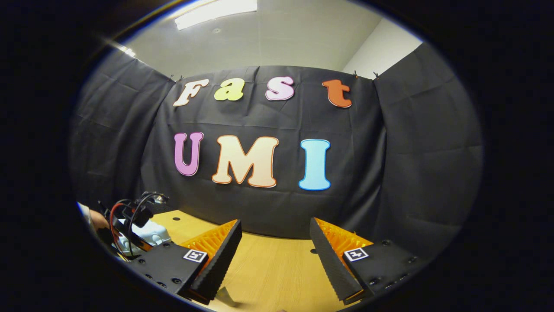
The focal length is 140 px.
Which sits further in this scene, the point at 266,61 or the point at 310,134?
the point at 266,61

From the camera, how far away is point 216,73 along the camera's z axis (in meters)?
0.947

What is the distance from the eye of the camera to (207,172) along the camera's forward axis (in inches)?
29.98

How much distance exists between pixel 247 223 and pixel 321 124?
808 millimetres

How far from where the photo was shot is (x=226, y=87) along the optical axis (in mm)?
889

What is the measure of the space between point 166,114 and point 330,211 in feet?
4.899

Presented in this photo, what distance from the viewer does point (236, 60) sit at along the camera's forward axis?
178.7 centimetres

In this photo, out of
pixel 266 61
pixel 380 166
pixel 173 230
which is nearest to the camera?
pixel 173 230

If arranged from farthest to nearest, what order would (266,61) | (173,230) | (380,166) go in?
(266,61), (380,166), (173,230)

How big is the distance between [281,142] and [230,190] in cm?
42.7

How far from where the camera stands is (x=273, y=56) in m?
1.745

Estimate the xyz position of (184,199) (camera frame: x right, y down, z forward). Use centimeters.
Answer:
(-64.3, 31.3, 76.7)

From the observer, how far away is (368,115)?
775 mm

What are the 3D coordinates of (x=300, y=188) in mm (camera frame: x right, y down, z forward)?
(126, 176, 730)

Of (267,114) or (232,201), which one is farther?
(267,114)

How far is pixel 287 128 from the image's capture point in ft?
2.627

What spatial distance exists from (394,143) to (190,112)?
1.461m

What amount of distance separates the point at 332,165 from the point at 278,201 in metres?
0.376

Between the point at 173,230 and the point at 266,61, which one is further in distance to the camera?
the point at 266,61

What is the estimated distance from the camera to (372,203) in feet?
2.362

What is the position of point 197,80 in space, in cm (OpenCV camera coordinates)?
(-75.4, -84.9, 94.2)

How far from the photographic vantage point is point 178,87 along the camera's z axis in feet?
3.076

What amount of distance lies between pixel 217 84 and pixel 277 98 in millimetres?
544
